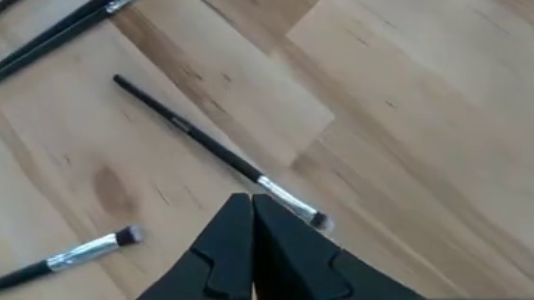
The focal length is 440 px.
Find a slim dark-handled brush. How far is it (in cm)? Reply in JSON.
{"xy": [256, 174], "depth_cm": 21.4}
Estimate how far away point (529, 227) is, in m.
0.178
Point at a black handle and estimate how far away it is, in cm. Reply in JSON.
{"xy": [36, 270], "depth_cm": 23.4}
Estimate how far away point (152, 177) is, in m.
0.232
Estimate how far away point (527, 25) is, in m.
0.196
